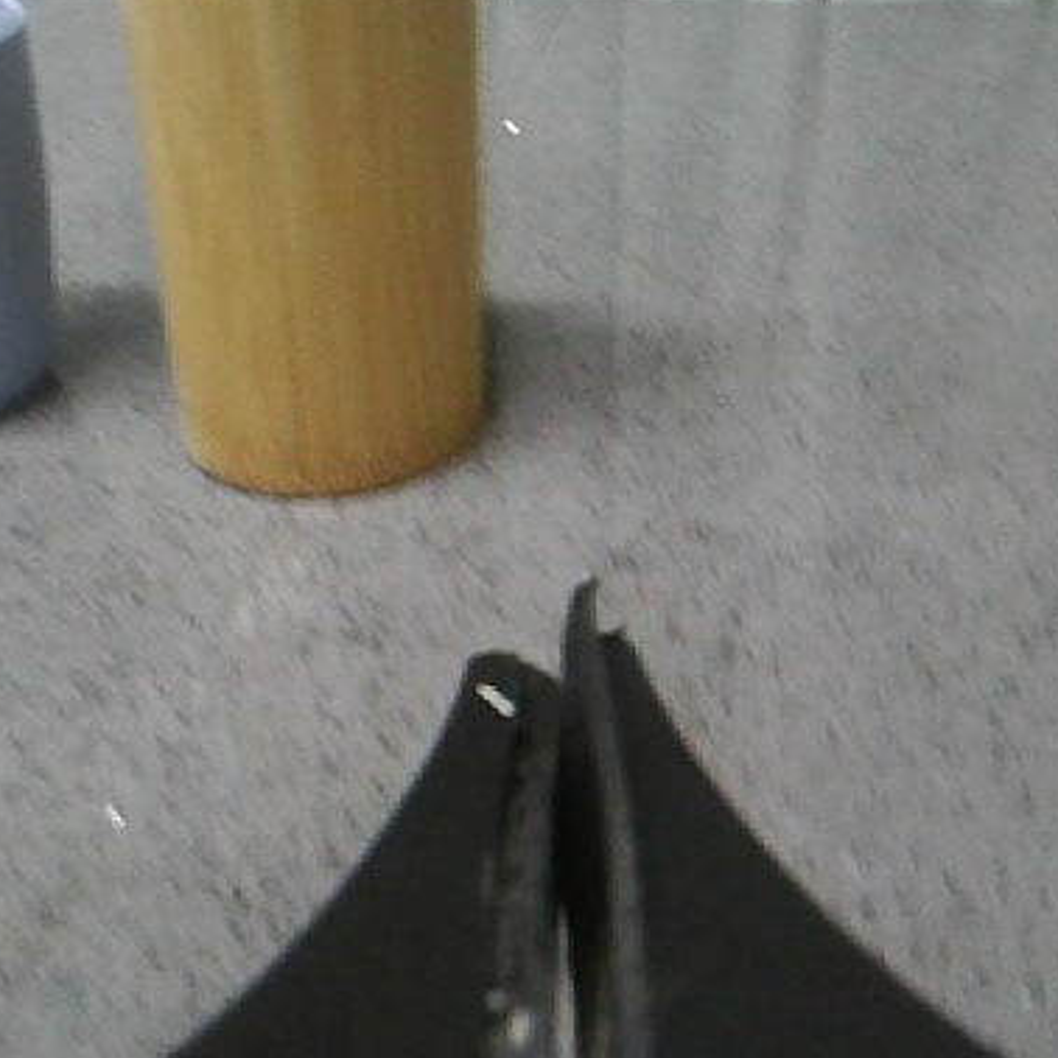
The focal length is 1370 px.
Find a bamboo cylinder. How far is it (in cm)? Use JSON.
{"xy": [298, 32], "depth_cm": 28.0}
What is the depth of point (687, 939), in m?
0.07
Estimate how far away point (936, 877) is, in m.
0.24
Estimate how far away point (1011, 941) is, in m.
0.23
